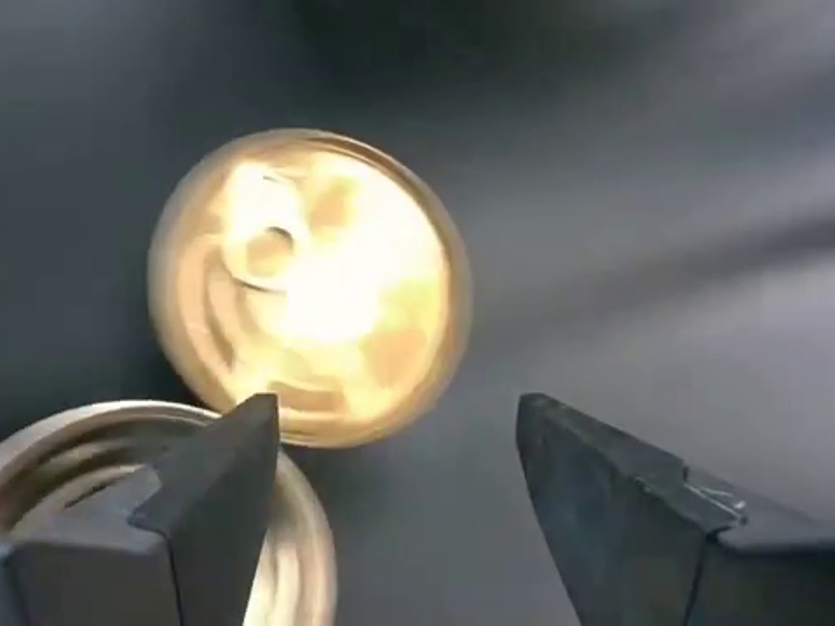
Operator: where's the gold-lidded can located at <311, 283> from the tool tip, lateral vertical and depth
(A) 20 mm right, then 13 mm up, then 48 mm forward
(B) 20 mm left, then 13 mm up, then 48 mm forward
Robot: (B) 20 mm left, then 13 mm up, then 48 mm forward
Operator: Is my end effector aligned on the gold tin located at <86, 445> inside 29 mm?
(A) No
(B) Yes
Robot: (A) No
